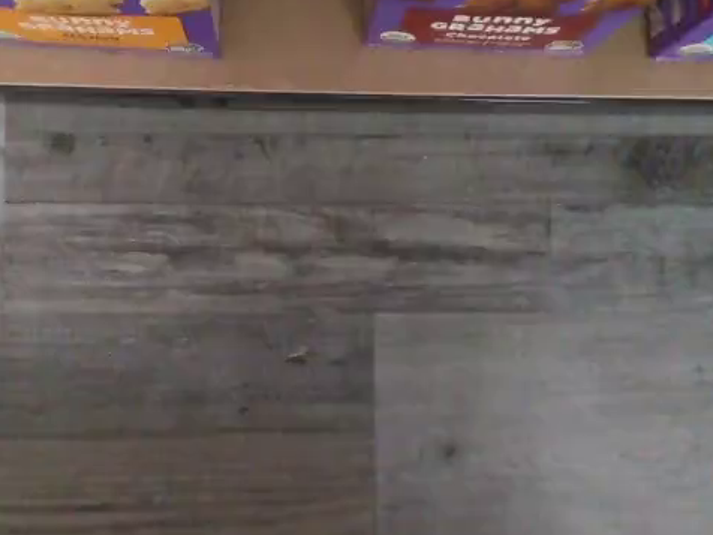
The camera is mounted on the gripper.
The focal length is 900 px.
**What depth does the camera see the point at (x=358, y=54) at? [m] A rough figure will do. Answer in a sentence.**
The point at (x=358, y=54) is at a depth of 0.56m.

**Taking 0.4m as the threshold, is the point at (x=599, y=453) beyond it from the camera?**
yes

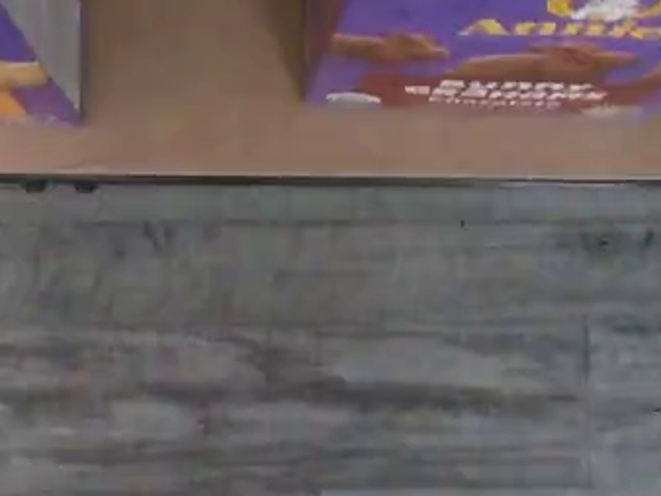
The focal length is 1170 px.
**What depth does the camera see the point at (x=607, y=155) at? [m] A rough figure will do. Answer in a sentence.**
The point at (x=607, y=155) is at a depth of 0.49m.

**Taking 0.4m as the threshold, is the point at (x=542, y=166) beyond it from the camera?**
yes

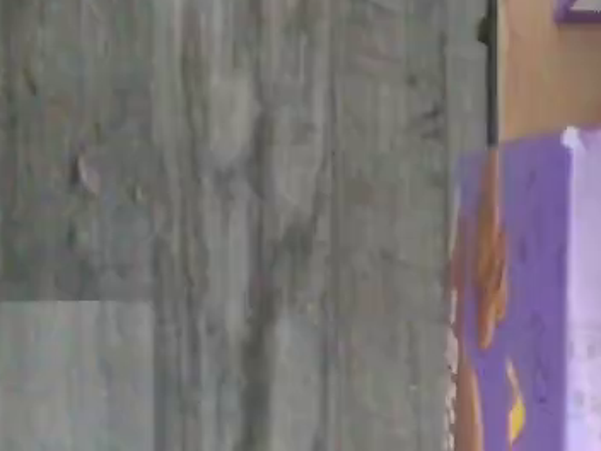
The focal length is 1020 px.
**What depth does the camera see the point at (x=429, y=422) at? [m] A rough figure will do. Answer in a sentence.**
The point at (x=429, y=422) is at a depth of 0.43m.

**Taking 0.75m as the threshold, is the point at (x=23, y=113) beyond it from the camera?**
no

